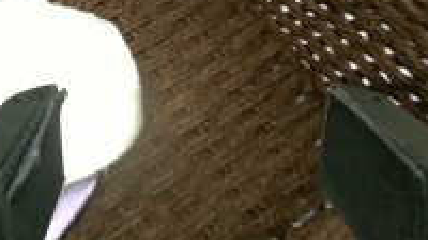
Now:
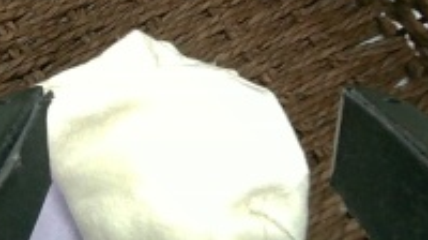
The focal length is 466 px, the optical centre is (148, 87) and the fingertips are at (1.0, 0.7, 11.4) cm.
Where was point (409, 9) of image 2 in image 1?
out of view
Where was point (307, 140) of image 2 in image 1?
[150, 62]
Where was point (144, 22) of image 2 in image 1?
out of view
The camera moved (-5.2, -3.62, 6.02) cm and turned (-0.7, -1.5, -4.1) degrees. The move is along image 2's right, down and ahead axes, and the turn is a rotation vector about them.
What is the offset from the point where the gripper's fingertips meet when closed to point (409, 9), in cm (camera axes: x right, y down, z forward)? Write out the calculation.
In image 1: out of view, so can't triangulate
Estimated depth ~ 18.5 cm
Right of the camera = (x - centre x) * depth / focal length = (409 - 148) * 18.5 / 466 = 10.4 cm
Down from the camera = (y - centre y) * depth / focal length = (9 - 87) * 18.5 / 466 = -3.1 cm
From the fingertips = (right, down, depth) - fingertips = (10.4, -3.1, 18.5) - (1.0, 0.7, 11.4) = (9.4, -3.8, 7.1) cm
If I closed now, would that point be between the fingertips? no
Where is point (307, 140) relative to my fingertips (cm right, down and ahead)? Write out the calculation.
In image 1: (150, 62)
Lens distortion: small
Without the rotation = (150, 62) rotated by (0.7, 1.5, 4.1) degrees = (164, 57)
Parallax in x = 164 - 307 = -143 px
Pixels from centre = 164 - 148 = 16 px
Depth = (focal length * move right - pixels from centre * move ahead) / parallax = (466 * (-5.2) - 16 * 6.02) / (-143) = (-2423.2 - 96.32) / (-143) = -2519.52 / (-143) = 17.6 cm
Right of the camera = (x - centre x) * depth / focal length = (307 - 148) * 17.6 / 466 = 6.0 cm
Down from the camera = (y - centre y) * depth / focal length = (140 - 87) * 17.6 / 466 = 2.0 cm
From the fingertips = (right, down, depth) - fingertips = (6.0, 2.0, 17.6) - (1.0, 0.7, 11.4) = (5.0, 1.3, 6.2) cm
If I closed now, would that point be between the fingertips? no
